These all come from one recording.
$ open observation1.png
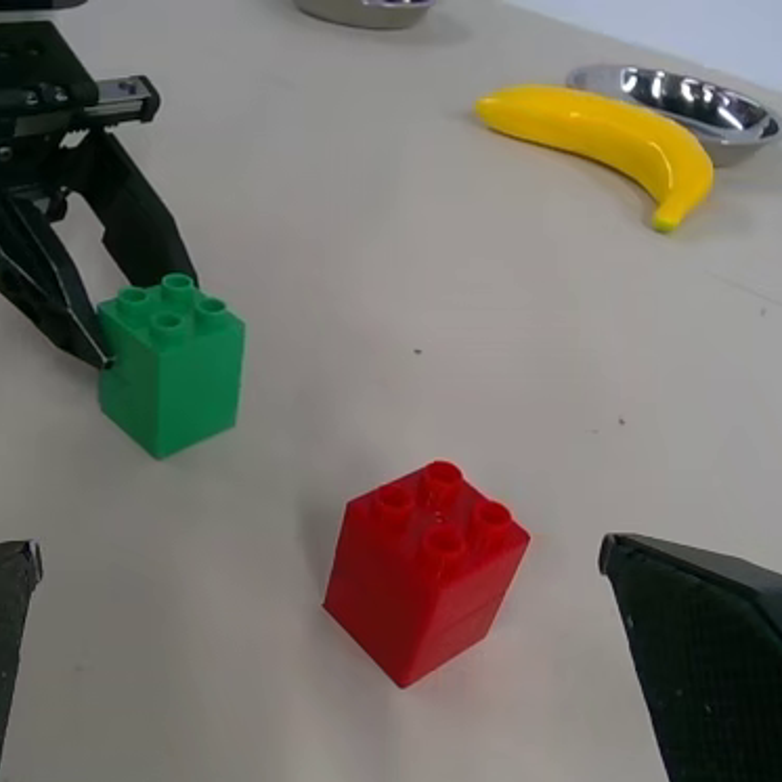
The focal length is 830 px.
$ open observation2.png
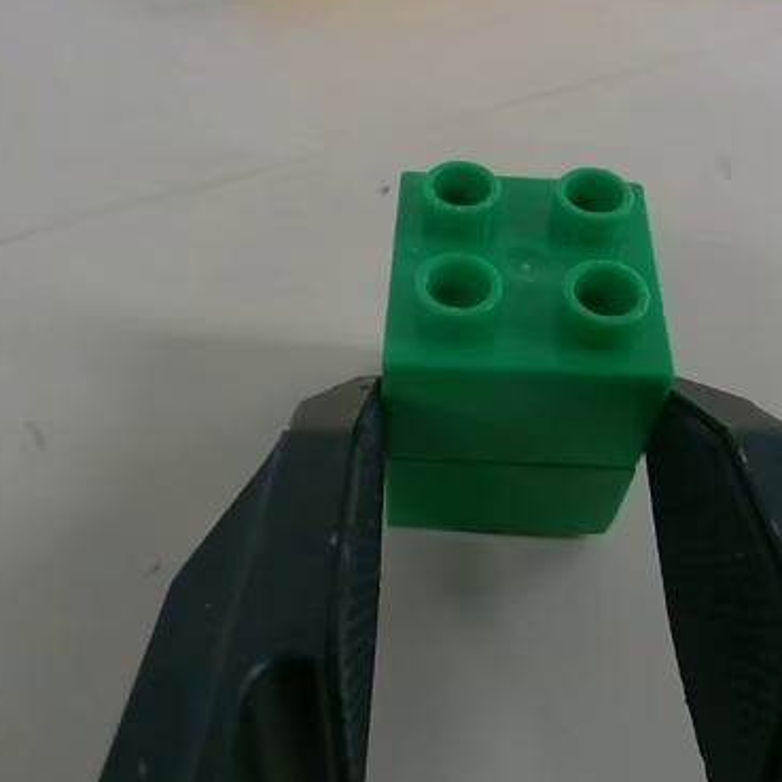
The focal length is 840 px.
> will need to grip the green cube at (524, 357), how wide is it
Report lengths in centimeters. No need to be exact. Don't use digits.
three centimetres
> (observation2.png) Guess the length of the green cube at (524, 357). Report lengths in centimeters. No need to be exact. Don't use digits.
five centimetres
